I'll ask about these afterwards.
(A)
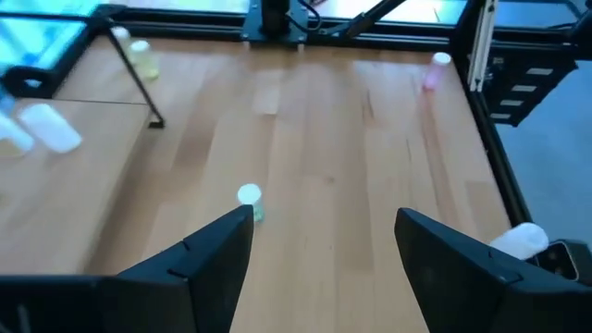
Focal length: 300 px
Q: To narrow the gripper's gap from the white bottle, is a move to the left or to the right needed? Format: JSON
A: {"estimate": "left"}
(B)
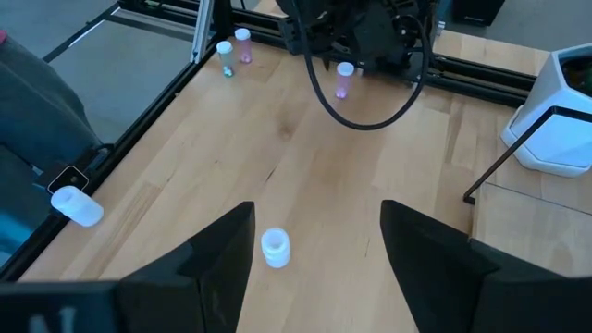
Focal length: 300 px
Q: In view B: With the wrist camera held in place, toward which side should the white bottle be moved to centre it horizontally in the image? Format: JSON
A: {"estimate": "right"}
